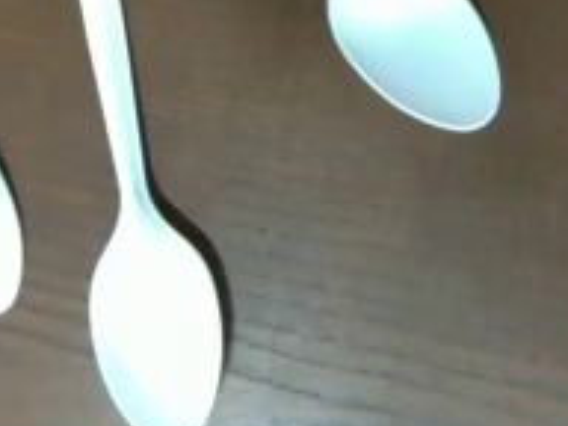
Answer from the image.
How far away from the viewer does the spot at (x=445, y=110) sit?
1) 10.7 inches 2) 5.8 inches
1
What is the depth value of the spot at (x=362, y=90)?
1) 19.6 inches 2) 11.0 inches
2
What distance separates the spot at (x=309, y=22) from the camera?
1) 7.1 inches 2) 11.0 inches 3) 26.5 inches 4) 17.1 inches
2
